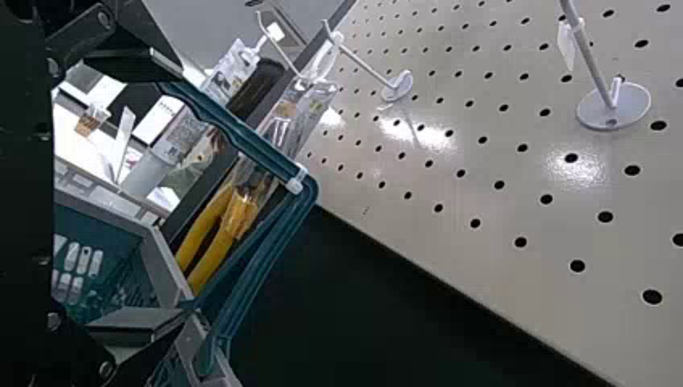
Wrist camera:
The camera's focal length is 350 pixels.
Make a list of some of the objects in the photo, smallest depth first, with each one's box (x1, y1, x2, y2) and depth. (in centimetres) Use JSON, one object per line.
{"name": "white pegboard hook", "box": [559, 0, 651, 131], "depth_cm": 19.4}
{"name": "white pegboard panel", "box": [300, 0, 683, 387], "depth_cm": 22.6}
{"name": "white pegboard hook", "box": [322, 19, 414, 102], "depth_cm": 33.3}

